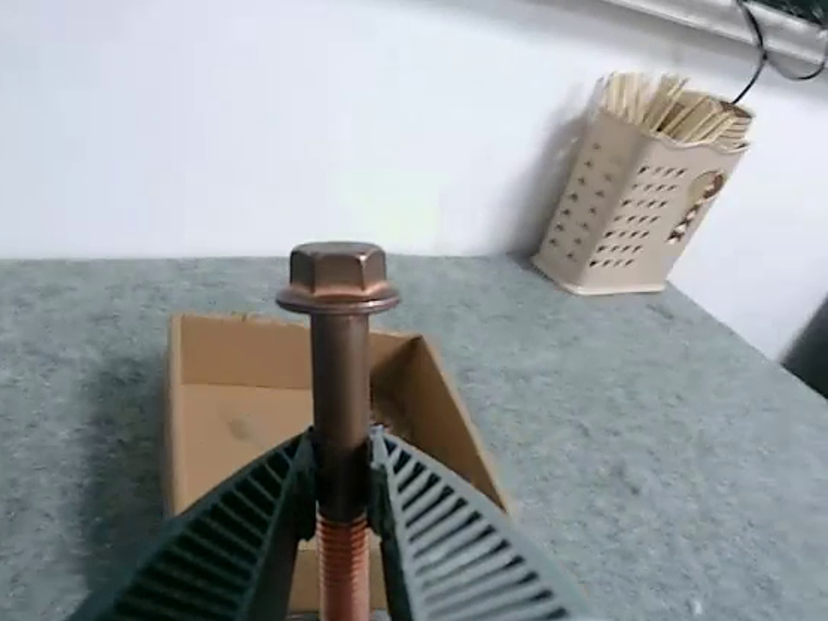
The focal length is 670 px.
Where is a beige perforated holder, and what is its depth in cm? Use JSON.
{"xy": [629, 204], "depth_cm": 60.8}
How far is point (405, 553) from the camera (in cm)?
9.1
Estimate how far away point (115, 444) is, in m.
0.34
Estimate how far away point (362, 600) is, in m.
0.12
